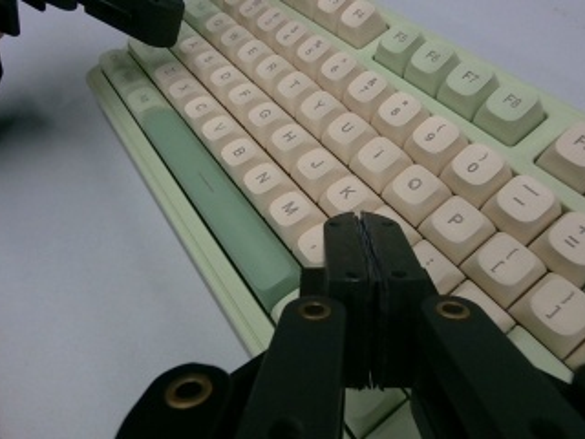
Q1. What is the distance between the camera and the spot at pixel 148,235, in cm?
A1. 19.2 cm.

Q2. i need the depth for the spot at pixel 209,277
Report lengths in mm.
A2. 147 mm.

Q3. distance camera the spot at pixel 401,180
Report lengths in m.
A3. 0.136 m.

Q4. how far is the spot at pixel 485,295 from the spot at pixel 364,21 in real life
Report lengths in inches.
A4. 5.2 in.

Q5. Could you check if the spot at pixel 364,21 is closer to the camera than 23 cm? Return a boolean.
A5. True

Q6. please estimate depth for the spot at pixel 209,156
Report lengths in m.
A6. 0.175 m.

